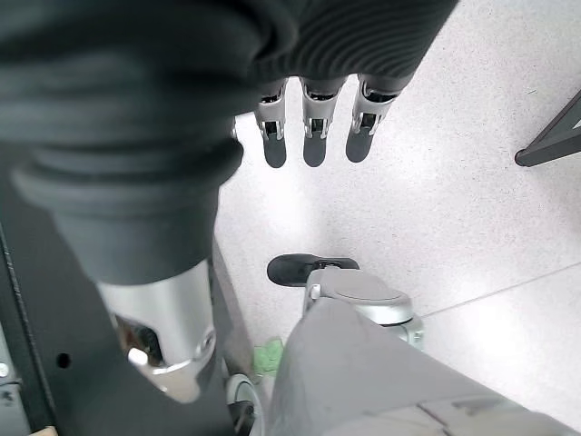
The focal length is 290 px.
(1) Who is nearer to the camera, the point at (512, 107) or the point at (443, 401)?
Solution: the point at (443, 401)
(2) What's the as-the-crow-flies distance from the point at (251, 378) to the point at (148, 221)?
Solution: 60.5 cm
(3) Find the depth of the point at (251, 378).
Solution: 58.3 cm
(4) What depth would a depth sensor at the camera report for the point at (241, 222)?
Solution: 64.0 cm
